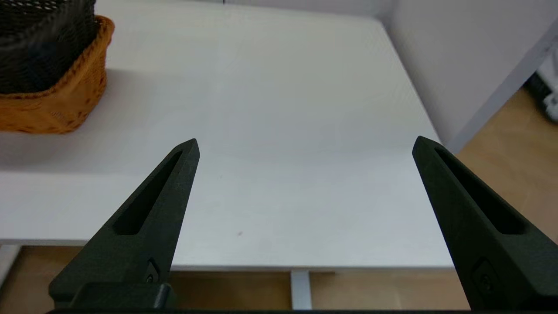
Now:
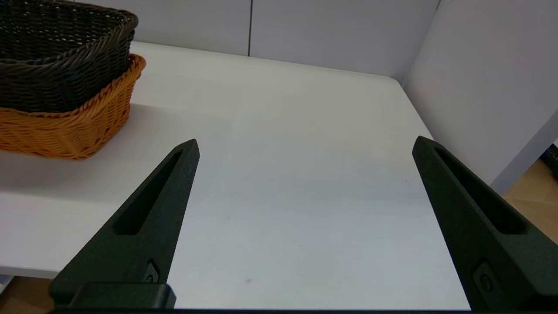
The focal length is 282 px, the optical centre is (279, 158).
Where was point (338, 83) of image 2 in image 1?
[319, 30]
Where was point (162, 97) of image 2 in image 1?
[137, 59]
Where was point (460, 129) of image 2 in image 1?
[436, 76]
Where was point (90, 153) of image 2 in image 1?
[75, 126]
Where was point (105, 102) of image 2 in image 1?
[80, 74]
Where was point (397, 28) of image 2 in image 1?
out of view
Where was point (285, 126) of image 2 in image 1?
[265, 82]
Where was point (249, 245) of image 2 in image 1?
[236, 203]
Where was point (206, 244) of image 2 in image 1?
[198, 206]
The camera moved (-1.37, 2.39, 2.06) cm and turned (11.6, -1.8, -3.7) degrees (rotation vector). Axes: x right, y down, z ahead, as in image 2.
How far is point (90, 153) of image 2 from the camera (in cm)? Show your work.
Match in image 1: (75, 126)
Lens distortion: small
With the camera's turn undone = (75, 126) rotated by (-11.6, 1.8, 3.7) degrees = (90, 171)
Shift in y = 171 - 153 = 18 px
Pixels from centre = 171 - 158 = 13 px
Depth = (focal length * move down - pixels from centre * move ahead) / shift = (282 * 2.39 - 13 * 2.06) / 18 = (673.98 - 26.78) / 18 = 647.2 / 18 = 36.0 cm
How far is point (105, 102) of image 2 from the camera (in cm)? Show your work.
Match in image 1: (80, 74)
Lens distortion: small
With the camera's turn undone = (80, 74) rotated by (-11.6, 1.8, 3.7) degrees = (104, 123)
Shift in y = 123 - 102 = 21 px
Pixels from centre = 123 - 158 = -35 px
Depth = (focal length * move down - pixels from centre * move ahead) / shift = (282 * 2.39 - (-35) * 2.06) / 21 = (673.98 - (-72.1)) / 21 = 746.08 / 21 = 35.5 cm
